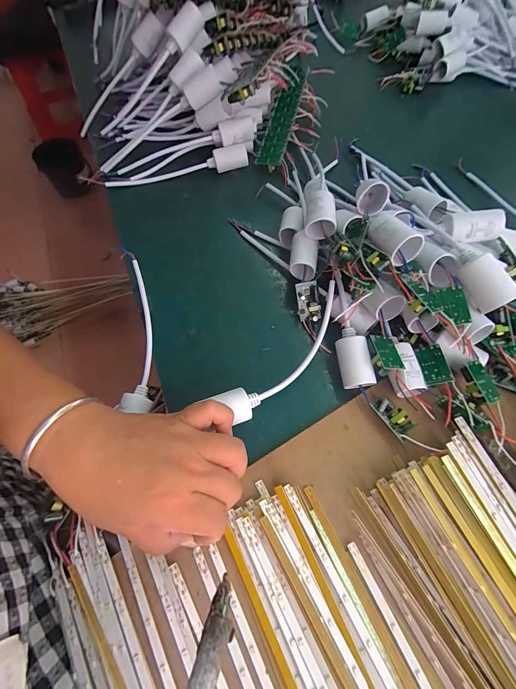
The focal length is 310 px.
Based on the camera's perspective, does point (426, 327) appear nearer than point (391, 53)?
Yes

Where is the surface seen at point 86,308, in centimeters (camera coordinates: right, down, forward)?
(-62.6, -13.2, 113.5)

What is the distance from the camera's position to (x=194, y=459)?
204 millimetres

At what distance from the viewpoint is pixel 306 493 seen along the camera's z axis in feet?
0.788

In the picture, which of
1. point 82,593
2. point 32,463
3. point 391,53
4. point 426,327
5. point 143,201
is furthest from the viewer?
point 391,53

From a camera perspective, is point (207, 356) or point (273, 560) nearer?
point (273, 560)

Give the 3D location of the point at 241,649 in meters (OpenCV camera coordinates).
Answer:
(-0.010, 0.195, 0.199)

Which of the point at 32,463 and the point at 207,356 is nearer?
the point at 32,463

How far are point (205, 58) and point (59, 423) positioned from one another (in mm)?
445

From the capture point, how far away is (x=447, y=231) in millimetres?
279

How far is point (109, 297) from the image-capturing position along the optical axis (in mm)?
1125

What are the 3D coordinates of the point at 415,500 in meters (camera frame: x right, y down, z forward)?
(0.114, 0.113, 0.226)

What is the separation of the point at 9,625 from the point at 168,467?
0.109 metres

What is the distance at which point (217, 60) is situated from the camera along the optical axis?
0.374m

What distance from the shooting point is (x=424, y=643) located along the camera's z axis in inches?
7.78

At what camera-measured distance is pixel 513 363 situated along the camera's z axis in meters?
0.274

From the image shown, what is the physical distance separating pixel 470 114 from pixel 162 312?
2.106ft

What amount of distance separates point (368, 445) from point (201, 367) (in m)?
0.162

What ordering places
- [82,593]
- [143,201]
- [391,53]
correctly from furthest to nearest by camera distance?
[391,53] → [143,201] → [82,593]

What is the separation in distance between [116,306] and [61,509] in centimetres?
99.8

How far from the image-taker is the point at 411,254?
0.852 feet

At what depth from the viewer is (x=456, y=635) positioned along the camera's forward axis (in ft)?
0.649

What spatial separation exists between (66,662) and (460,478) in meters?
0.291
